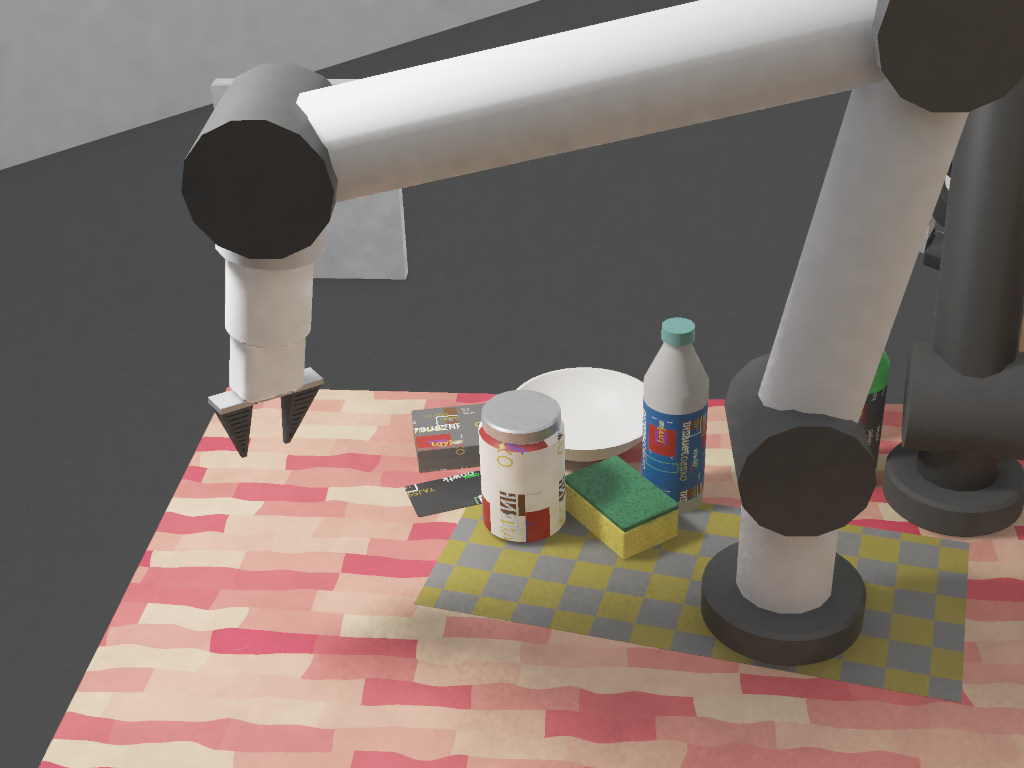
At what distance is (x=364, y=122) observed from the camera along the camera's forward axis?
0.983 m

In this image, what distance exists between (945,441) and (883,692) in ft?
0.849

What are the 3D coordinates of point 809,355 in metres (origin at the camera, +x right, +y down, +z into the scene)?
(0.223, -0.021, 1.067)

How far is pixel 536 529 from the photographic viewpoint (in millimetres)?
1324

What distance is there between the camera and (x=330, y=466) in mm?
1455

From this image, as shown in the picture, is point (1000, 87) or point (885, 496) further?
point (885, 496)

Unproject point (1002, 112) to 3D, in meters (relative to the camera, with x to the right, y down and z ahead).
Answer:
(0.419, -0.232, 1.217)

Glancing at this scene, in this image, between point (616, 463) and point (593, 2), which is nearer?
point (616, 463)

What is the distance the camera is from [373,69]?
489.3 centimetres

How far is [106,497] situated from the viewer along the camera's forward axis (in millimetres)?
2794

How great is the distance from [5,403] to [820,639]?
2.368 meters

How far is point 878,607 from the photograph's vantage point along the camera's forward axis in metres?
1.246

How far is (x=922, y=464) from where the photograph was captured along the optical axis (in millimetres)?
1347

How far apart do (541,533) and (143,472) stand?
171.8 centimetres

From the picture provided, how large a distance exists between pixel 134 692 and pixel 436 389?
1.941 meters

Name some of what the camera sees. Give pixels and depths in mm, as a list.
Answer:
- bowl (594,410): 1517 mm
- card (446,494): 1405 mm

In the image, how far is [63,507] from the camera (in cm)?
277.0

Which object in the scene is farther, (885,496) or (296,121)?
(885,496)
